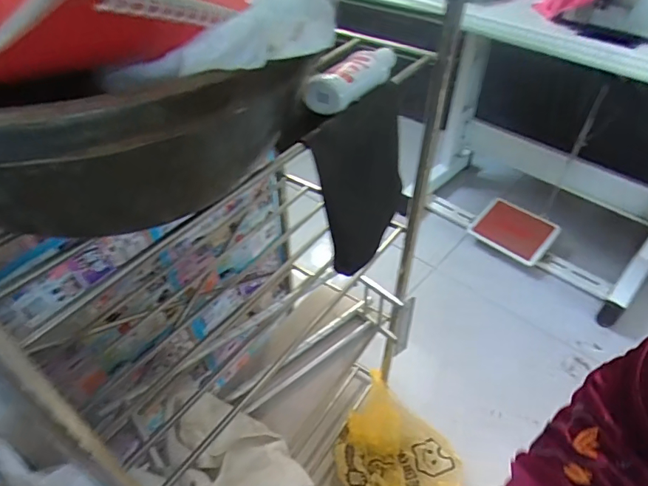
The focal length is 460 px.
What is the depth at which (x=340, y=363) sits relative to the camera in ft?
3.165

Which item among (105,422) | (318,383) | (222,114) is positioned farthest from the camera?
(318,383)

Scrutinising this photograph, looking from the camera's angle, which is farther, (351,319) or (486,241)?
(486,241)

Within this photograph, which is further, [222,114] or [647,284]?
[647,284]

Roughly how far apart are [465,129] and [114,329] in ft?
5.510

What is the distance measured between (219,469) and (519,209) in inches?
57.96

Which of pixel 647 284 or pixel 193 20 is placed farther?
pixel 647 284

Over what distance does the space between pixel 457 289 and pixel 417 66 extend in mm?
1107

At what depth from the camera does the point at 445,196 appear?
2119 millimetres

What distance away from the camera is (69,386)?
2.551 ft

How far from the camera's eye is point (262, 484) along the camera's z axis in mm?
749

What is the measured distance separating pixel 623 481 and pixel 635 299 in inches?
56.13

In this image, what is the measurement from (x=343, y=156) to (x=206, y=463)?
535 mm

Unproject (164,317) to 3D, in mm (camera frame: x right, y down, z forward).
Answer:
(-315, 147, 899)

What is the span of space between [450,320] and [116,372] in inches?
40.39

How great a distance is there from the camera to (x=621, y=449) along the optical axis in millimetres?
317

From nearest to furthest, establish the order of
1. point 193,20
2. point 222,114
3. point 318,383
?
point 193,20
point 222,114
point 318,383

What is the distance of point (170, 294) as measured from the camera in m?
0.887

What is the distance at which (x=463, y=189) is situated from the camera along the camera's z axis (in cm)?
202.2

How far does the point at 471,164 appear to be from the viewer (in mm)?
2120

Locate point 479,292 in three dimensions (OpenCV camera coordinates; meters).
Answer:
(0.540, 0.173, 1.575)

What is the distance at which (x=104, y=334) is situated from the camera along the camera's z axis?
0.781 meters

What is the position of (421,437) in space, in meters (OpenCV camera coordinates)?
(0.242, 0.482, 1.127)
